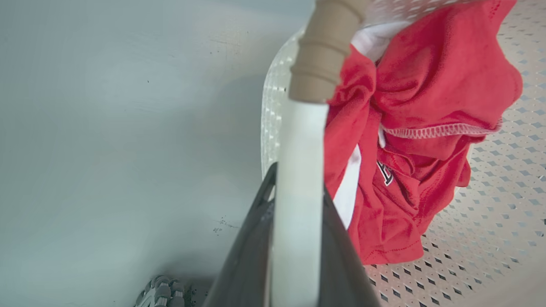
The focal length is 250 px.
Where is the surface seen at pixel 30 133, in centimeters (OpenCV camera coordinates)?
(-15.8, -1.3, 16.7)

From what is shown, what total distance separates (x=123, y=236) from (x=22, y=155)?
85 millimetres

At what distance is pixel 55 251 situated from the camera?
0.188 m

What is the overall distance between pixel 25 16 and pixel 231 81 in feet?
0.425

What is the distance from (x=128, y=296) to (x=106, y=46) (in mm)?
192

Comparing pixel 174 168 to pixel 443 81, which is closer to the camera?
pixel 443 81

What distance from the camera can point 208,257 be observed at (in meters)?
0.228

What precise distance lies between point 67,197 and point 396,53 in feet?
0.777

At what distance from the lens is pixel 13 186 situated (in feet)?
0.566

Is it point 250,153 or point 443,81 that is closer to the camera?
point 443,81

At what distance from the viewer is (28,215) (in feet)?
0.586

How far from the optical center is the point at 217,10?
0.177m

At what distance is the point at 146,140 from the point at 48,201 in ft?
0.252

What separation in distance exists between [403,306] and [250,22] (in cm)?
24.9

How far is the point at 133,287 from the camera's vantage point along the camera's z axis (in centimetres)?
21.1

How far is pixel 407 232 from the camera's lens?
0.198m

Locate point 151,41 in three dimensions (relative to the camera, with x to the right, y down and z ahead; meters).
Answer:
(-0.082, -0.077, 0.173)

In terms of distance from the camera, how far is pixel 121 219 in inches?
7.69

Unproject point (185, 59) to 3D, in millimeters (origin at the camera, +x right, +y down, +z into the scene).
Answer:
(-62, -67, 181)

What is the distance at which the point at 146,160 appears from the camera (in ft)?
0.627
